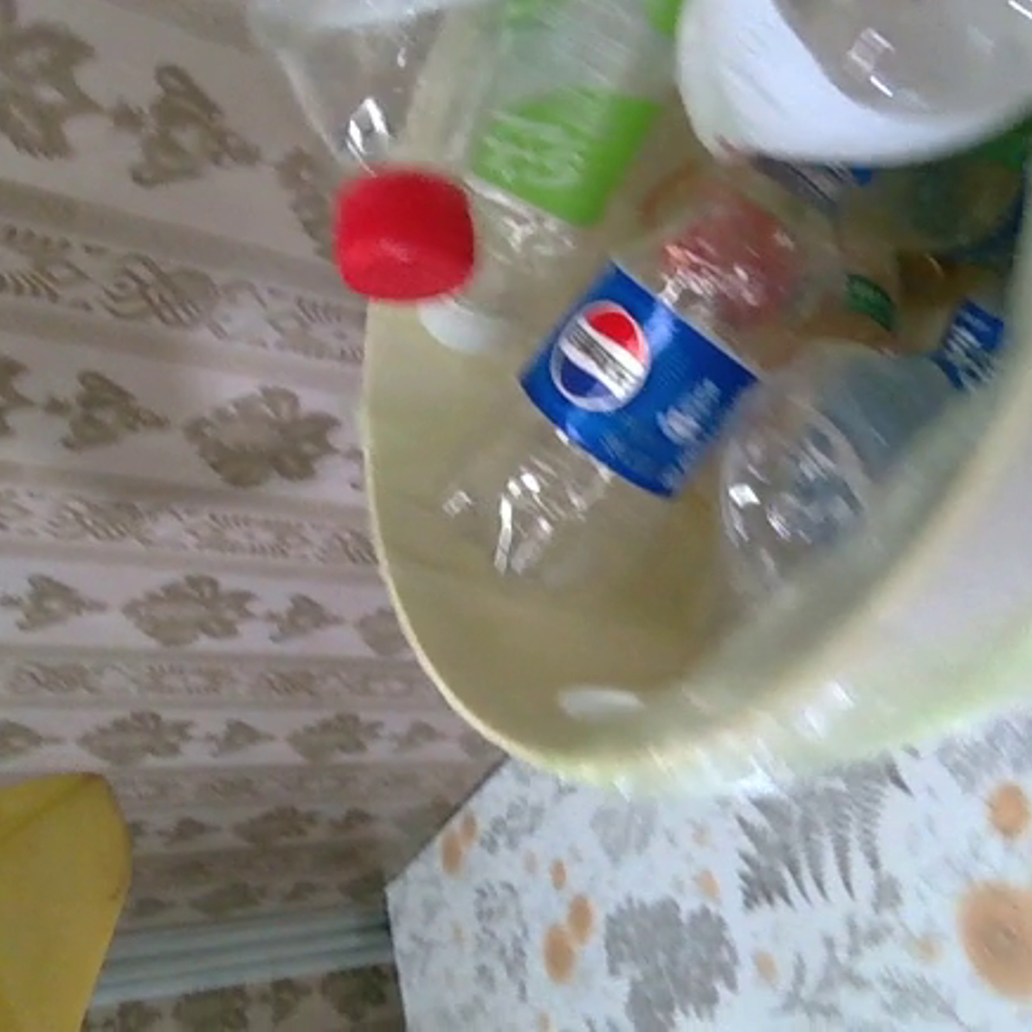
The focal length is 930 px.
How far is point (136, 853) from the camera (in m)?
0.714
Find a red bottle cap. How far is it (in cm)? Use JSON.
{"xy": [403, 216], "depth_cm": 19.7}
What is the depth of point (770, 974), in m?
0.511
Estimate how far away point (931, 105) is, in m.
0.113
